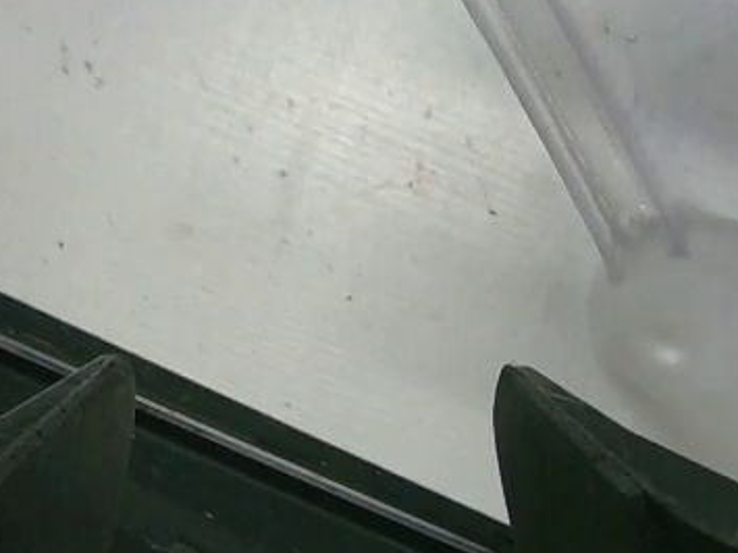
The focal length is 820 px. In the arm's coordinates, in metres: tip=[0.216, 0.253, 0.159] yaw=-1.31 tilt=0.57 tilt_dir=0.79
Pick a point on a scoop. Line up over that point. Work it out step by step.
Scoop: at (645, 242)
Spot straight below the gripper: (460, 167)
Gap right in the picture ≈ 0.065 m
Gap up in the picture ≈ -0.020 m
Picture right, in the arm's axes = (cos(yaw), sin(yaw)) = (cos(-1.31), sin(-1.31)) = (0.258, -0.966)
Picture up, in the arm's axes = (-sin(yaw), cos(yaw)) = (0.966, 0.258)
Move = gap right × picture right + gap up × picture up = 0.065 × (0.258, -0.966) + (-0.020) × (0.966, 0.258) = (-0.003, -0.068) m
Target = tip + move = (0.216, 0.253) + (-0.003, -0.068) = (0.213, 0.185) m
Distance to move = √((-0.003)² + (-0.068)²) = 0.068 m
Lined up to begin with (within 0.02 m)? 0.068 ≥ 0.02, so no
